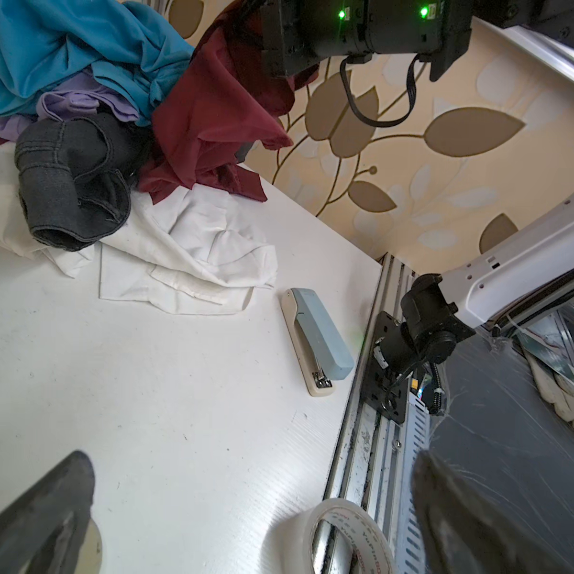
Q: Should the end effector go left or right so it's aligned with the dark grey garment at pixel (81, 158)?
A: Left.
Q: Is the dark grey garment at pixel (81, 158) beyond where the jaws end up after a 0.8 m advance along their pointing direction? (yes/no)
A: No.
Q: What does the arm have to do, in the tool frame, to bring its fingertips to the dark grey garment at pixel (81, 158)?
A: 0.192 m to the left, 0.044 m up and 0.325 m forward.
